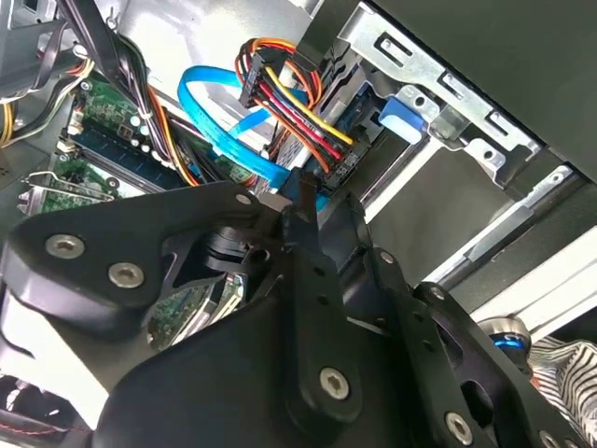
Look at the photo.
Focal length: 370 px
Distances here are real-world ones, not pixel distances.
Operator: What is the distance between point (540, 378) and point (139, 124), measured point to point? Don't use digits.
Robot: eight hundred sixty millimetres
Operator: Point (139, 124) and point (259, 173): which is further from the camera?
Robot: point (139, 124)
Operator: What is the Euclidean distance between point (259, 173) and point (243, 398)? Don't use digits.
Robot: one hundred six millimetres
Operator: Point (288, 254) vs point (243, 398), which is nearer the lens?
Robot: point (243, 398)
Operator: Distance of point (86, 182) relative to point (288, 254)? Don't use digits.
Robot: three hundred one millimetres
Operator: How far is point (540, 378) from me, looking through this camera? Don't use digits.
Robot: seven hundred forty-one millimetres
